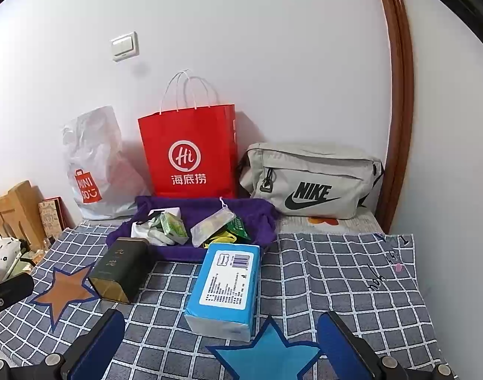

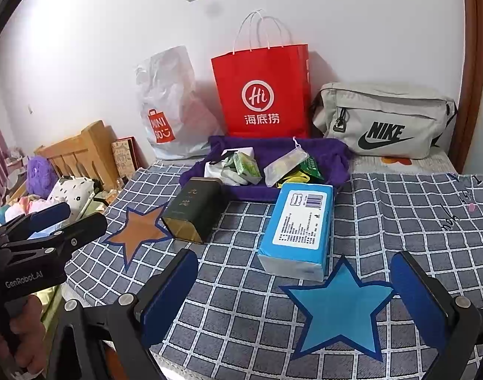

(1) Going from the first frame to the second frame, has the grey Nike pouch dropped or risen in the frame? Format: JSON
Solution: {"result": "risen"}
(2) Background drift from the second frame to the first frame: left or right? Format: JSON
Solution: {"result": "left"}
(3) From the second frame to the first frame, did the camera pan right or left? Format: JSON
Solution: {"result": "right"}
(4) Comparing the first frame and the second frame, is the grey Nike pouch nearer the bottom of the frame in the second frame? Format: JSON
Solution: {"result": "no"}
